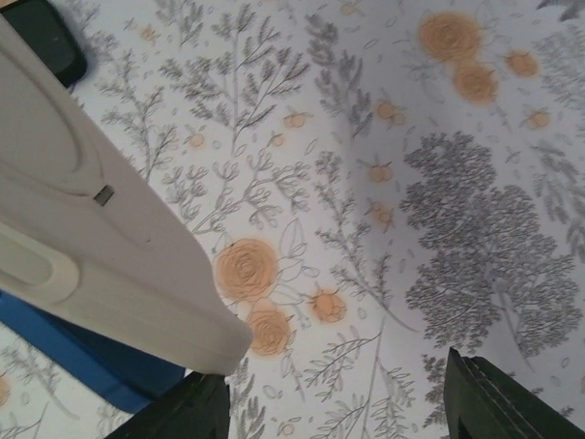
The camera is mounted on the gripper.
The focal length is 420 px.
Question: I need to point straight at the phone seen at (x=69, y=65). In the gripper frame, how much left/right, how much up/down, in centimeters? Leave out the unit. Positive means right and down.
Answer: -19, -6

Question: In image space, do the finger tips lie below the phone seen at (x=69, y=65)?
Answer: yes

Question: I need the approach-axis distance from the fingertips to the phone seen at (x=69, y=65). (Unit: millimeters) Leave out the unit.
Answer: 230

